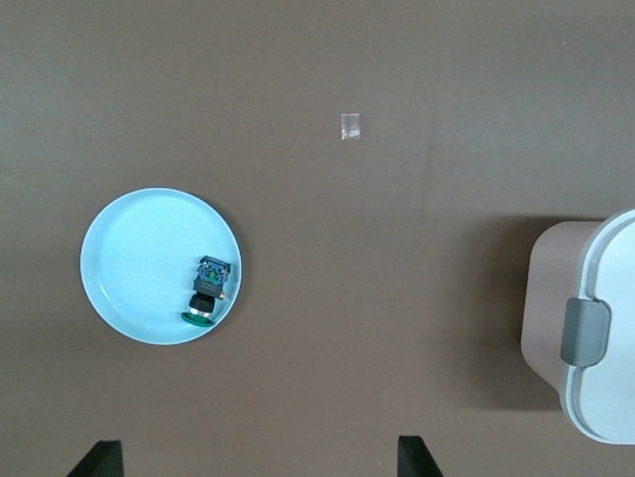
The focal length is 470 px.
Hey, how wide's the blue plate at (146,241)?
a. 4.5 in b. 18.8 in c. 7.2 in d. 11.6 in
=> c. 7.2 in
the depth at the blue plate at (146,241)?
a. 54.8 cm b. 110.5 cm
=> a. 54.8 cm
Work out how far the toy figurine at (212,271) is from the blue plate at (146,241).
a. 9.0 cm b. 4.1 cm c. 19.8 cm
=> a. 9.0 cm
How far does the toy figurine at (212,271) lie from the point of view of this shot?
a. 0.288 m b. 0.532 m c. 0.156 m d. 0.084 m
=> b. 0.532 m
